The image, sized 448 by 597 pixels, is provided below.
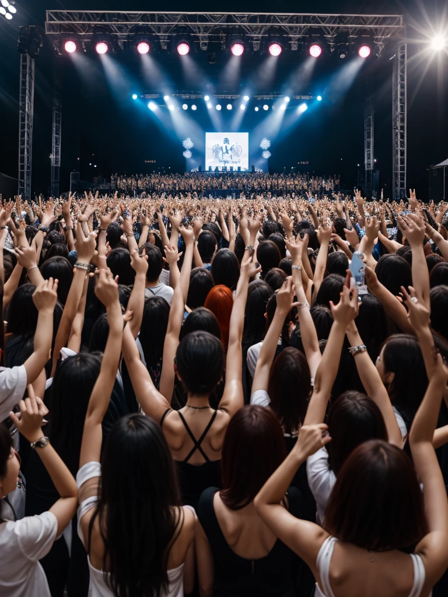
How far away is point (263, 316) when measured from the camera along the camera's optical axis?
2.91 m

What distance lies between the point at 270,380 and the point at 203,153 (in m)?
19.7

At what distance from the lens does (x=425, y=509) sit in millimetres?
1311

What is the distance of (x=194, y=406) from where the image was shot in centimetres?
177

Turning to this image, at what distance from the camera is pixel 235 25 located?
12.0m

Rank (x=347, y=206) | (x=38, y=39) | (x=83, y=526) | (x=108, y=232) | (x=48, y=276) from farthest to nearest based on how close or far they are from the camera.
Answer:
(x=38, y=39), (x=347, y=206), (x=108, y=232), (x=48, y=276), (x=83, y=526)

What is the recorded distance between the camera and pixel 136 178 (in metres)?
18.9

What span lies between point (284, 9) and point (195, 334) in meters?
13.8

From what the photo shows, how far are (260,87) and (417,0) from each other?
616 centimetres

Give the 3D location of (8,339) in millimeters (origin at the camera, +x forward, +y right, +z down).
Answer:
(2559, -1043, 199)

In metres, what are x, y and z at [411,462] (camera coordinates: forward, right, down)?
(1.20, 0.43, 0.37)

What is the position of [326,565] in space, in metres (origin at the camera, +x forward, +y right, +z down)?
(1.19, 0.23, 0.60)

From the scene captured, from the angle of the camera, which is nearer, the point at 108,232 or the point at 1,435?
the point at 1,435

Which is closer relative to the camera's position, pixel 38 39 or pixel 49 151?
pixel 38 39

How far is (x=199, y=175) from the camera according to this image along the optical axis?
1895 centimetres

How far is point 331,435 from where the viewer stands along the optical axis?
1.58 metres

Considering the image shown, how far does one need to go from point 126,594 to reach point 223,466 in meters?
0.39

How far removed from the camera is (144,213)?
6836 millimetres

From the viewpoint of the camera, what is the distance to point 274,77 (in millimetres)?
17062

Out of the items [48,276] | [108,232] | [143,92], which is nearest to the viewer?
[48,276]

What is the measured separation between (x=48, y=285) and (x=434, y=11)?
13895 mm

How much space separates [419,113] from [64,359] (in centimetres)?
1430

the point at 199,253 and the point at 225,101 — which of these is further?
the point at 225,101
